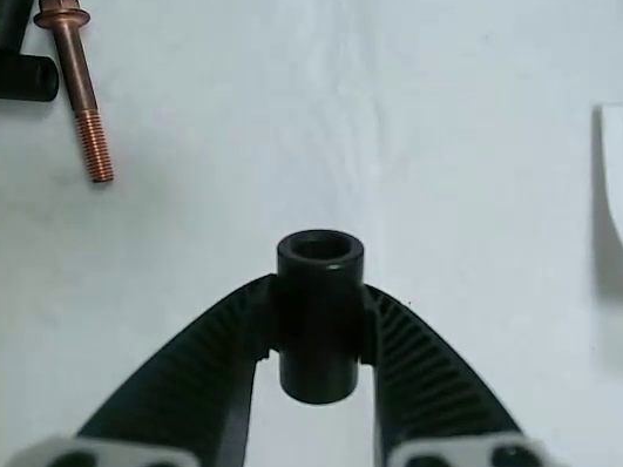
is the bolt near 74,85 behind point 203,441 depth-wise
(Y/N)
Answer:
Y
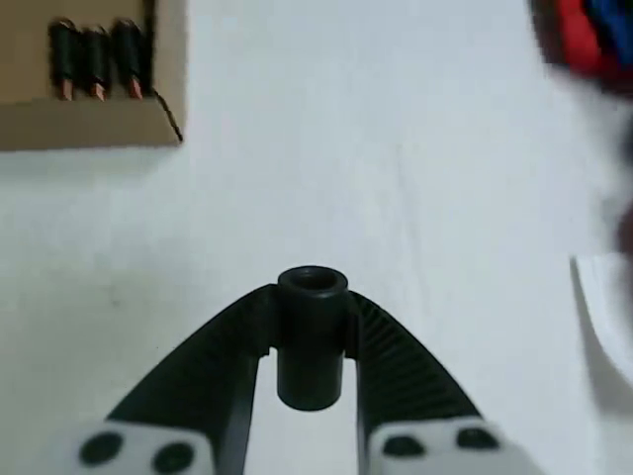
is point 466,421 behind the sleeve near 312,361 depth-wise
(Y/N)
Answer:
N
